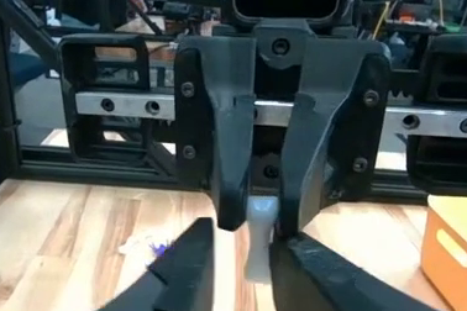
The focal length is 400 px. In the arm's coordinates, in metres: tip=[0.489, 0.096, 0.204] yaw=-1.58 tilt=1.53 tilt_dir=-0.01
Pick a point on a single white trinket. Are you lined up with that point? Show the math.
Single white trinket: pixel (261, 211)
Where the gripper would land if lowered vertically: (248, 240)
Gap right in the picture ≈ 0.001 m
Gap up in the picture ≈ -0.004 m
Picture right, in the arm's axes = (cos(yaw), sin(yaw)) = (cos(-1.58), sin(-1.58)) = (-0.009, -1.000)
Picture up, in the arm's axes = (-sin(yaw), cos(yaw)) = (1.000, -0.009)
Move = gap right × picture right + gap up × picture up = 0.001 × (-0.009, -1.000) + (-0.004) × (1.000, -0.009) = (-0.004, -0.001) m
New position = tip + move = (0.489, 0.096) + (-0.004, -0.001) = (0.485, 0.095) m
Length of the move = √((-0.004)² + (-0.001)²) = 0.004 m
Lined up (within 0.02 m)? 0.004 < 0.02, so yes
